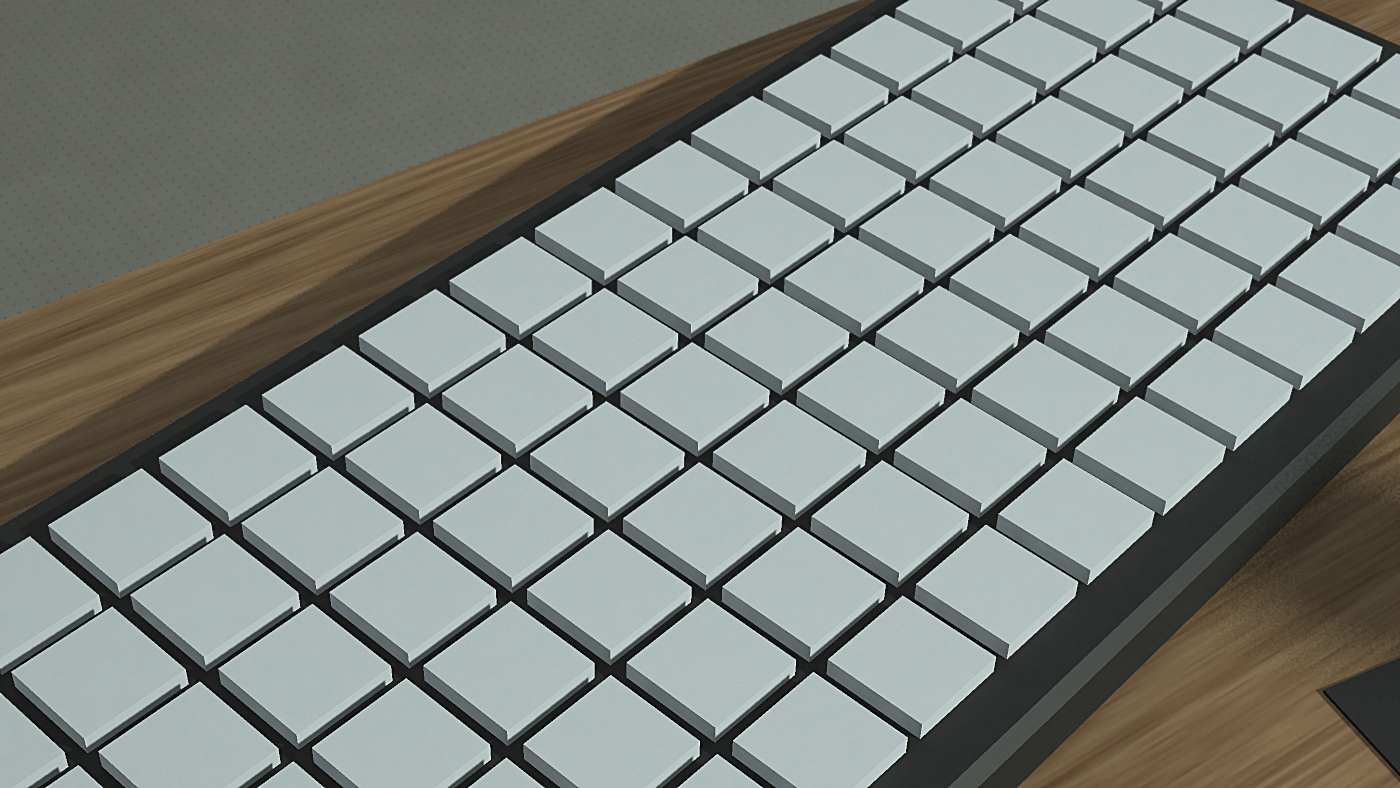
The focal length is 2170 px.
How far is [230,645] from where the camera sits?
0.290 meters

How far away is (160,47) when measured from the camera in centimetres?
167.7

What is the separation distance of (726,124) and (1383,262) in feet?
0.372

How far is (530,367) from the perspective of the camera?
33.2cm

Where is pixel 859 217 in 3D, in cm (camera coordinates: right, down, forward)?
(2.7, -3.0, 36.5)

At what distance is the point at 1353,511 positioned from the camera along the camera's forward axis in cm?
33.7

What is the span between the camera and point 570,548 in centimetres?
30.7

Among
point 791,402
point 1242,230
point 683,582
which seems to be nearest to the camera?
point 683,582

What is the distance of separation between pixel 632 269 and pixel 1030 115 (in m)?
0.081

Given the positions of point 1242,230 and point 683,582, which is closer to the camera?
point 683,582

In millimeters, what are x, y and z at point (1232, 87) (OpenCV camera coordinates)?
(97, -56, 394)

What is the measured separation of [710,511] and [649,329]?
41mm

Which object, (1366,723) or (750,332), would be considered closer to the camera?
(1366,723)

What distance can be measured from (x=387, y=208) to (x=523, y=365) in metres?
0.069

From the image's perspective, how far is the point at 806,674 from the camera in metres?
0.292

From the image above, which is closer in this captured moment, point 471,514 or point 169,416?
point 471,514

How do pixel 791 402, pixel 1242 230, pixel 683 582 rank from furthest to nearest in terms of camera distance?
pixel 1242 230 > pixel 791 402 > pixel 683 582

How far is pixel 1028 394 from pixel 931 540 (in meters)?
0.036

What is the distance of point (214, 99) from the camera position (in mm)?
1627

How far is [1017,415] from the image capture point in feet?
1.072

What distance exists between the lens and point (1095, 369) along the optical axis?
1.109 ft

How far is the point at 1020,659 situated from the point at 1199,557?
1.37 inches

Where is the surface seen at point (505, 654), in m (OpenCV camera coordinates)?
(-0.026, 0.035, 0.289)
